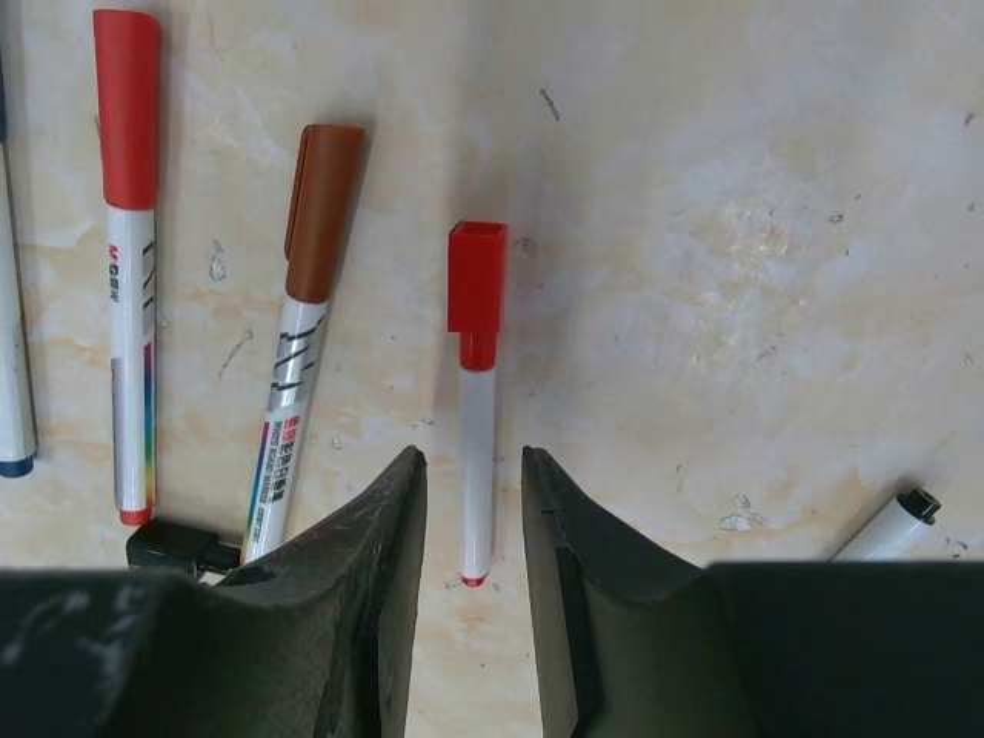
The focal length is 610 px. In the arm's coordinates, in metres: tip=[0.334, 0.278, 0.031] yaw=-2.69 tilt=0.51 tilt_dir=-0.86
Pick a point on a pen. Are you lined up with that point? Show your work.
Pen: at (329, 157)
Spot straight below the gripper: (482, 437)
Gap right in the image: about -0.032 m
Gap up in the image: about 0.069 m
Image right, in the arm's axes = (cos(yaw), sin(yaw)) = (cos(-2.69), sin(-2.69)) = (-0.900, -0.436)
Image up, in the arm's axes = (-sin(yaw), cos(yaw)) = (0.436, -0.900)
Move = gap right * image right + gap up * image up = -0.032 * (-0.900, -0.436) + 0.069 * (0.436, -0.900) = (0.059, -0.048) m
Target = tip + move = (0.334, 0.278) + (0.059, -0.048) = (0.393, 0.230) m
Distance to move = sqrt(0.059^2 + (-0.048)^2) = 0.076 m
Lined up (within 0.02 m)? 0.076 >= 0.02, so no
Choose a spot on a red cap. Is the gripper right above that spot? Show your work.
Red cap: at (128, 37)
Spot straight below the gripper: (482, 437)
Gap right in the image: about -0.073 m
Gap up in the image: about 0.092 m
Image right, in the arm's axes = (cos(yaw), sin(yaw)) = (cos(-2.69), sin(-2.69)) = (-0.900, -0.436)
Image up, in the arm's axes = (-sin(yaw), cos(yaw)) = (0.436, -0.900)
Move = gap right * image right + gap up * image up = -0.073 * (-0.900, -0.436) + 0.092 * (0.436, -0.900) = (0.106, -0.051) m
Target = tip + move = (0.334, 0.278) + (0.106, -0.051) = (0.440, 0.227) m
Distance to move = sqrt(0.106^2 + (-0.051)^2) = 0.118 m
Lined up (within 0.02 m)? 0.118 >= 0.02, so no
